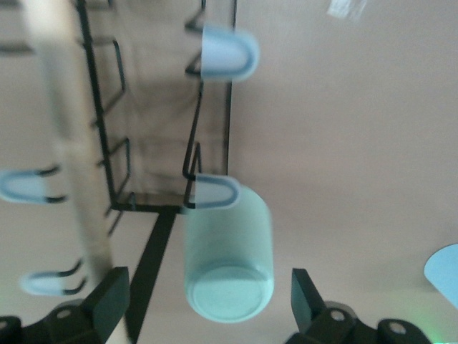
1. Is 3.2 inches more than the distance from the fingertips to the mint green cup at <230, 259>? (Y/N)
Y
